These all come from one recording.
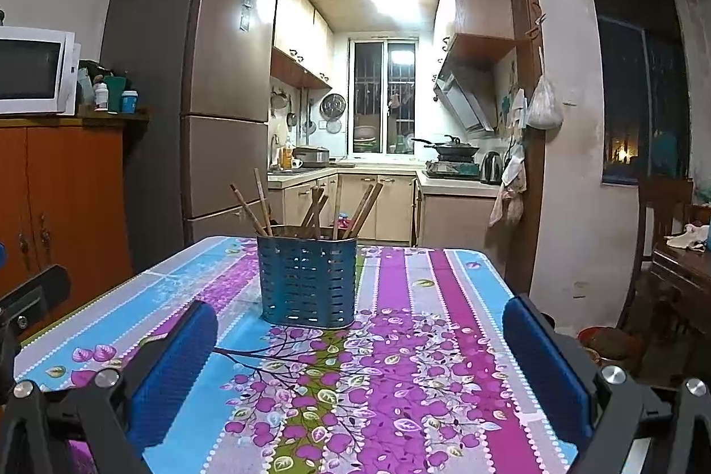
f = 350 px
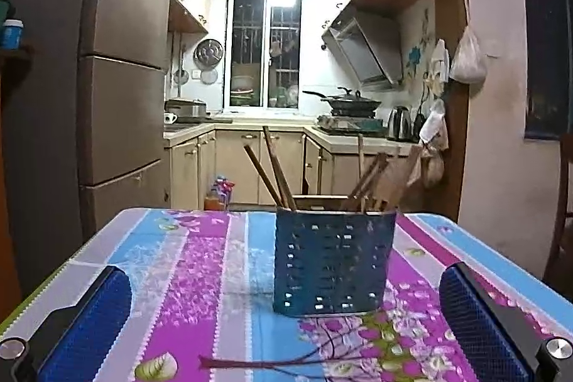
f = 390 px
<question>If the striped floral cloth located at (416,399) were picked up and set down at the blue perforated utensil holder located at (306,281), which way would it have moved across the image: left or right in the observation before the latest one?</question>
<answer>Left.</answer>
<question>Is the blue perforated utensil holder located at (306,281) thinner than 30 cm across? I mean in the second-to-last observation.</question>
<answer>Yes.</answer>
